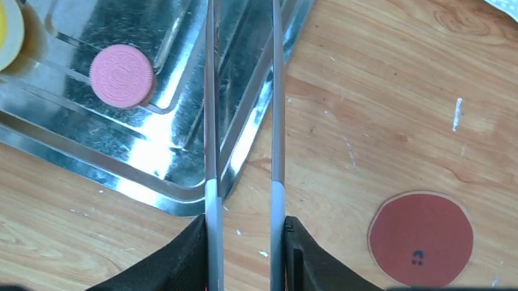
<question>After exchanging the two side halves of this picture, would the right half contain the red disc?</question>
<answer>no</answer>
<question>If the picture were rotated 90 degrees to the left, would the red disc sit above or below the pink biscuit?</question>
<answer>above</answer>
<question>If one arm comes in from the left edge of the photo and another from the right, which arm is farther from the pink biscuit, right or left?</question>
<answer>right</answer>
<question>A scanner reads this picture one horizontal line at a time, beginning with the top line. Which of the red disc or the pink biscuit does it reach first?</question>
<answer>the pink biscuit</answer>
